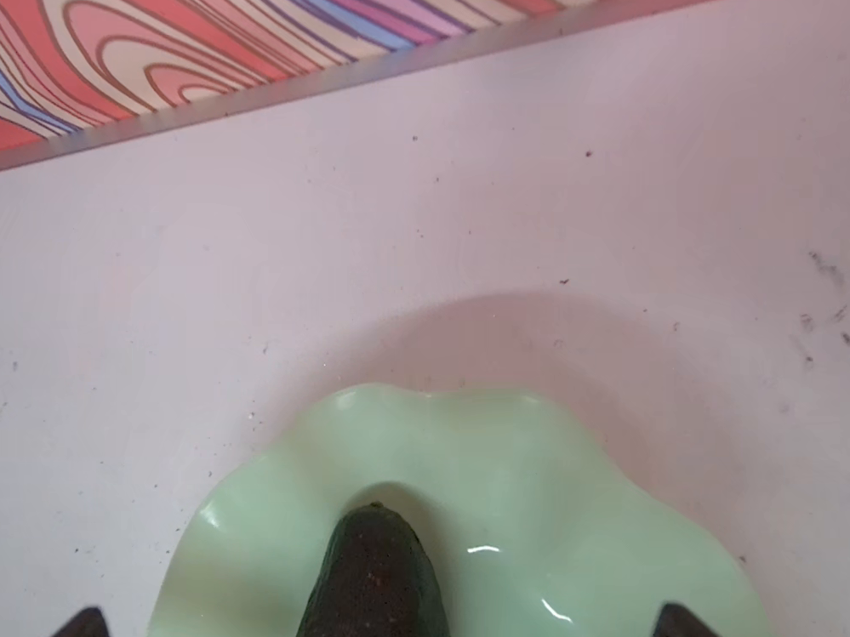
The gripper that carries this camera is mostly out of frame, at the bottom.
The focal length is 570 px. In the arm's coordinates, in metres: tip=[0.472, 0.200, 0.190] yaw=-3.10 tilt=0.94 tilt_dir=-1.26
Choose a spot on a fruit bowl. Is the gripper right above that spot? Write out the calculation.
Fruit bowl: at (560, 556)
Going straight down, the gripper lands at: (510, 604)
Offset right in the picture ≈ 0.024 m
Offset up in the picture ≈ 0.016 m
Picture right, in the arm's axes = (cos(yaw), sin(yaw)) = (cos(-3.10), sin(-3.10)) = (-0.999, -0.042)
Picture up, in the arm's axes = (-sin(yaw), cos(yaw)) = (0.042, -0.999)
Move = offset right · picture right + offset up · picture up = 0.024 · (-0.999, -0.042) + 0.016 · (0.042, -0.999) = (-0.023, -0.017) m
Goal = tip + move = (0.472, 0.200) + (-0.023, -0.017) = (0.449, 0.183) m
Length of the move = √((-0.023)² + (-0.017)²) = 0.029 m
Lined up (within 0.02 m)? 0.029 ≥ 0.02, so no
